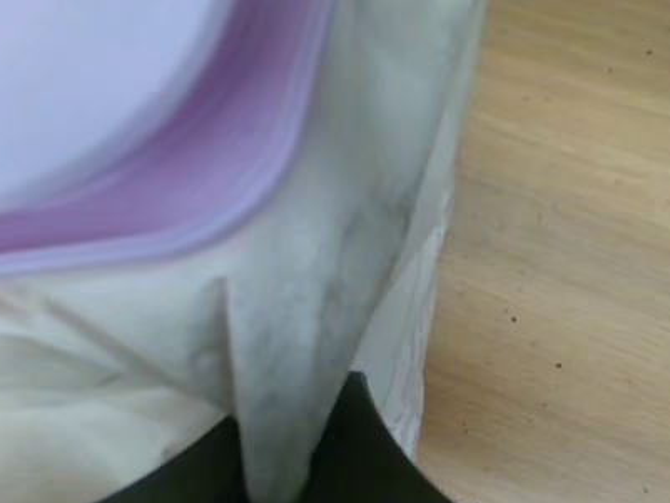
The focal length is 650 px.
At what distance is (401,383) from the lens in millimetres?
153

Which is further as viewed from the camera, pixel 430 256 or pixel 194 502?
pixel 430 256

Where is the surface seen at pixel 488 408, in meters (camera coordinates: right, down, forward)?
(0.036, 0.037, 0.150)

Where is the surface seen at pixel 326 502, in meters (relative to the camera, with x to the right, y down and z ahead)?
(-0.001, 0.029, 0.073)

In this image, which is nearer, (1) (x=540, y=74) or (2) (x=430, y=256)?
(2) (x=430, y=256)

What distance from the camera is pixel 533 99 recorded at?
188 mm

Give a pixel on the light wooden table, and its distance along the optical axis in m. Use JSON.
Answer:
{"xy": [642, 298], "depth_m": 0.162}

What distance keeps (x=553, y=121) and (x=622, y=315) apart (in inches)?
2.37

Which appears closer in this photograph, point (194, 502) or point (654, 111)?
point (194, 502)

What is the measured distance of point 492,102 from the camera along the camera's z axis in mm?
187

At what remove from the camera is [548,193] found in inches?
6.89

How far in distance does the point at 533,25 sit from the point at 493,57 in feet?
0.062

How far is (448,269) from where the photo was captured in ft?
0.544

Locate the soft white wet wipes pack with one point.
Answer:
(343, 263)

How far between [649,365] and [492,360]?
0.040m

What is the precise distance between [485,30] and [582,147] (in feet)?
0.159

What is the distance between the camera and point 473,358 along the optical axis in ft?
0.510

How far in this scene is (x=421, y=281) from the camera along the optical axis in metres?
0.163

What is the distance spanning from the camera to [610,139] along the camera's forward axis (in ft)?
0.597
